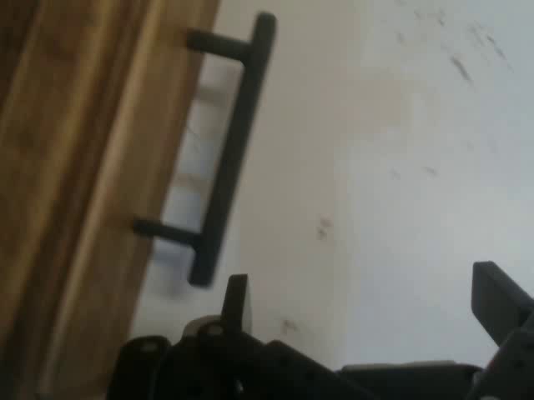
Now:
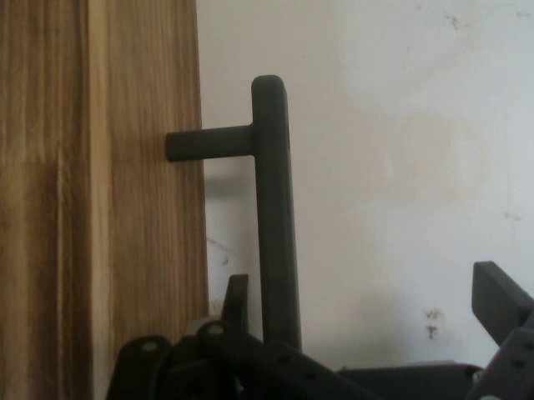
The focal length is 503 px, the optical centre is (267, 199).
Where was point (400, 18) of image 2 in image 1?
[367, 23]
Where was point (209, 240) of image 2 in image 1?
[188, 128]
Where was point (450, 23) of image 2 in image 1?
[398, 38]
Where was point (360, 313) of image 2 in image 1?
[276, 206]
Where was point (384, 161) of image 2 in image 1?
[326, 112]
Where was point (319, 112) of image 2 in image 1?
[293, 66]
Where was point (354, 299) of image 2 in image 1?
[275, 196]
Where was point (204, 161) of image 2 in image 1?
[202, 72]
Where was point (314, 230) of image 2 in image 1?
[263, 143]
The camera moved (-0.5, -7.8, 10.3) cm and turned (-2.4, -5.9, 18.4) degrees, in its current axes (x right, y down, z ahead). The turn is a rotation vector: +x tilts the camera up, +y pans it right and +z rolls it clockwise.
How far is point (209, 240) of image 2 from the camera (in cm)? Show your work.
Match in image 1: (188, 128)
Lens distortion: small
Without the rotation = (188, 128) rotated by (2.4, 5.9, -18.4) degrees = (218, 128)
Parallax in y = 128 - 240 = -112 px
Pixels from centre = 128 - 199 = -71 px
Depth = (focal length * move down - pixels from centre * move ahead) / parallax = (503 * (-7.8) - (-71) * 10.3) / (-112) = (-3923.4 - (-731.3)) / (-112) = -3192.1 / (-112) = 28.5 cm
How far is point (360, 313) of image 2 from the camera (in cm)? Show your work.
Match in image 1: (276, 206)
Lens distortion: small
Without the rotation = (276, 206) rotated by (2.4, 5.9, -18.4) degrees = (326, 174)
Parallax in y = 174 - 313 = -139 px
Pixels from centre = 174 - 199 = -25 px
Depth = (focal length * move down - pixels from centre * move ahead) / parallax = (503 * (-7.8) - (-25) * 10.3) / (-139) = (-3923.4 - (-257.5)) / (-139) = -3665.9 / (-139) = 26.4 cm
